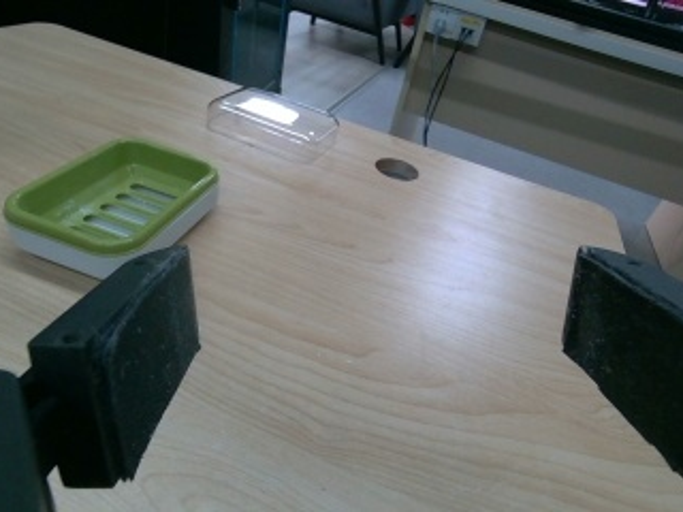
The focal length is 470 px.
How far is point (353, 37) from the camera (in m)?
3.86
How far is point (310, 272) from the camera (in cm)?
35.2
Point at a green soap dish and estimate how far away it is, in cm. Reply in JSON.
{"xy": [116, 205], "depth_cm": 34.9}
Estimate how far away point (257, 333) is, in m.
0.29
